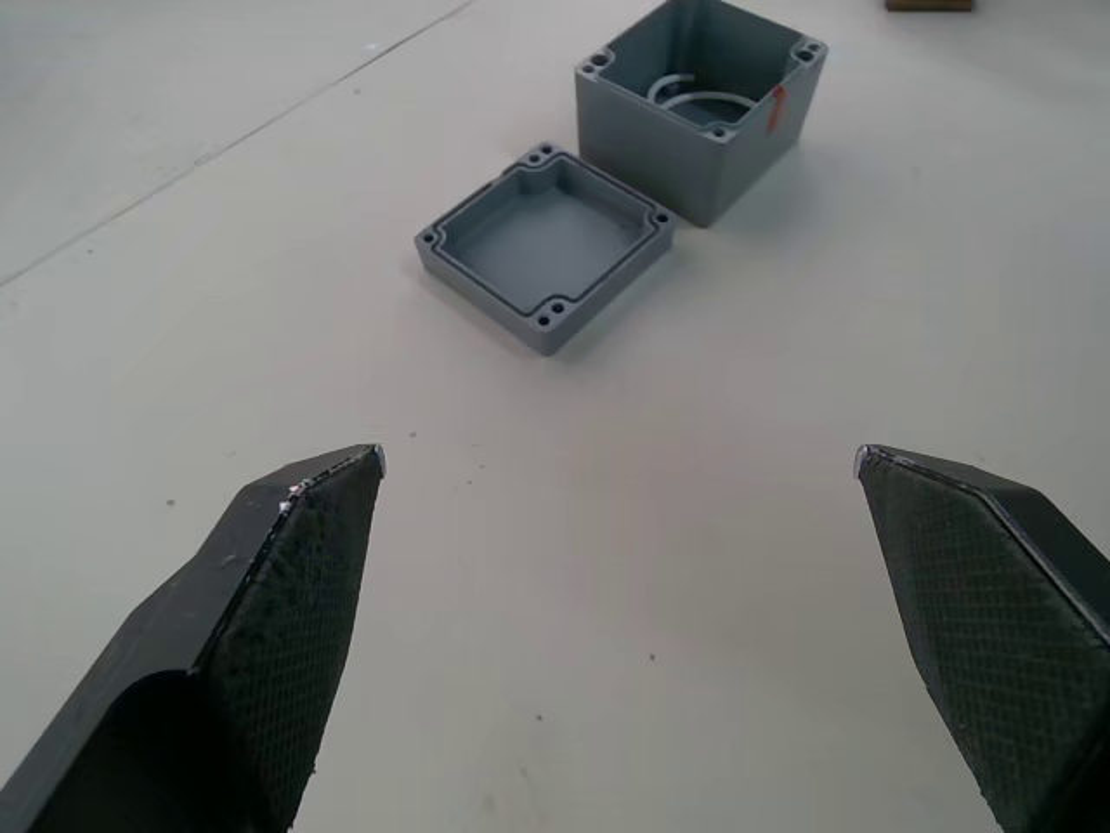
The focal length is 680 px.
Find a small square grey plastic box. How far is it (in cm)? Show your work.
Location: (696, 99)
Edges: (608, 45), (784, 149)
Size in the image = √((784 - 608)² + (149 - 45)²) = 204 px
Actual size ≈ 8.5 cm
Distance = focal length × actual size / size in the image = 680 × 8.5 / 204 = 28.3 cm
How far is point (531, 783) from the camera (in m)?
0.163
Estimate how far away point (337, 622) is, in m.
0.080
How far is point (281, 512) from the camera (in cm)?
7.1
